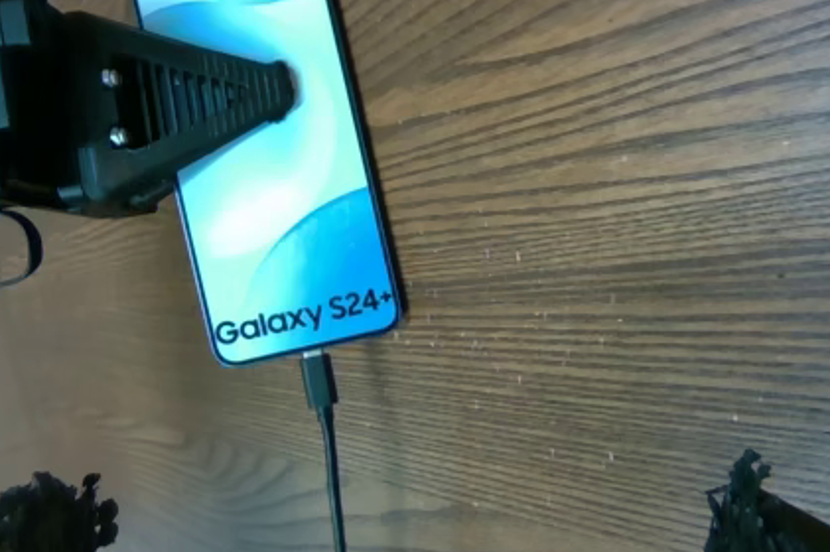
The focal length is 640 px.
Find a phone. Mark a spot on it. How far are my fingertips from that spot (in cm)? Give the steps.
Where the fingertips would meet: pixel (405, 514), depth: about 9.5 cm
Phone: pixel (278, 196), depth: about 25.0 cm
Ahead = object depth - fingertip depth = 25.0 - 9.5 = 15.5 cm
Right of the fingertips: about -5.0 cm
Down from the fingertips: about -6.7 cm
Distance = sqrt(ahead^2 + right^2 + down^2) = sqrt(15.5^2 + (-5.0)^2 + (-6.7)^2) = 17.6 cm
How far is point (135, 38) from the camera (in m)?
0.23
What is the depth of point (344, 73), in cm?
24.9
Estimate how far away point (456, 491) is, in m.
0.26
